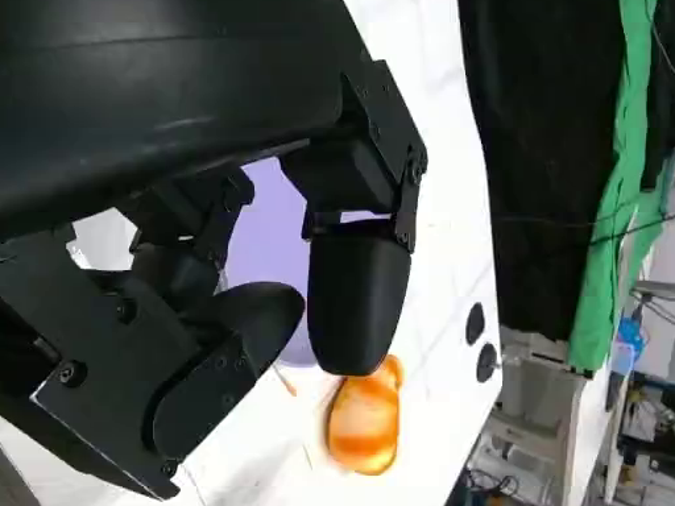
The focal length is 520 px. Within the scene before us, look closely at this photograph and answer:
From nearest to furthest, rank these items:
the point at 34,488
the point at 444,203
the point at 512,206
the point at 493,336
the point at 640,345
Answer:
the point at 34,488
the point at 444,203
the point at 493,336
the point at 512,206
the point at 640,345

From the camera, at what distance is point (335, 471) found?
44.3 cm

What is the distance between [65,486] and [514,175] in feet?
2.793

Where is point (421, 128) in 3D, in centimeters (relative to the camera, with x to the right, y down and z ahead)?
(8.0, -11.9, 49.5)

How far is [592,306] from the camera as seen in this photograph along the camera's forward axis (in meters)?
0.918

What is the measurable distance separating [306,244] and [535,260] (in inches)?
28.18

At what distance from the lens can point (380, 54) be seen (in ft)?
1.399

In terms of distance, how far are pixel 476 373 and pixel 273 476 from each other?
39.6 centimetres

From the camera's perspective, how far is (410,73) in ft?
1.531

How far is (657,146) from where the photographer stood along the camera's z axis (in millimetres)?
1046

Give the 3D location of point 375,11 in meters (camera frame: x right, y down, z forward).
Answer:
(0.030, -0.193, 0.411)

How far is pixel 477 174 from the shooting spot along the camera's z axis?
61.7 centimetres

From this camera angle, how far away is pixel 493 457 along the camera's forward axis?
90.72 inches

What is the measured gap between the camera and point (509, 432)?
1243mm

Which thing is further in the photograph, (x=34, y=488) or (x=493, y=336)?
(x=493, y=336)

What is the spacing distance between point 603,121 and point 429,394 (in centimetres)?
54.2

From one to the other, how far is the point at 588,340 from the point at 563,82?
1.525 ft

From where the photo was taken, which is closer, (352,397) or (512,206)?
(352,397)

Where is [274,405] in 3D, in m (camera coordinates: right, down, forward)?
(-0.044, 0.108, 0.369)

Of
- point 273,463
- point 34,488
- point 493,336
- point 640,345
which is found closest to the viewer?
point 34,488

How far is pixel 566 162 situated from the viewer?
2.850 ft

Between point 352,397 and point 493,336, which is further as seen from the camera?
point 493,336

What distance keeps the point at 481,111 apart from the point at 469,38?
123 millimetres
